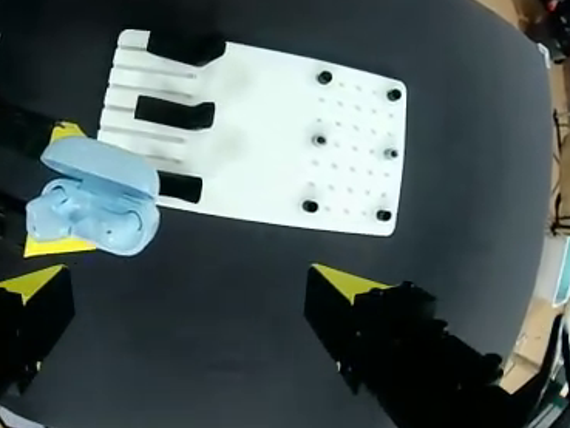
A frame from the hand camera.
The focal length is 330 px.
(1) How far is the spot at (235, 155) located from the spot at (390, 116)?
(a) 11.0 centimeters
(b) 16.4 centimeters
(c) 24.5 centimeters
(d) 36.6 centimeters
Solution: b
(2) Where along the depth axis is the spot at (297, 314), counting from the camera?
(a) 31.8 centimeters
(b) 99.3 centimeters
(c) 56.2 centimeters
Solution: a
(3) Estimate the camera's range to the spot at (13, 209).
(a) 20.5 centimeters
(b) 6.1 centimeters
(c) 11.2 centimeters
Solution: c
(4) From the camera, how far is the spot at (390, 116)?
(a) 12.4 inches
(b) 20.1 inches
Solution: a
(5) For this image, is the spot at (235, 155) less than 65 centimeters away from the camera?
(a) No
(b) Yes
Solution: b
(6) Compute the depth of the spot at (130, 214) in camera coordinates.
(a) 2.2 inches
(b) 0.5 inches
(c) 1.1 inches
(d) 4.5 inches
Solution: d
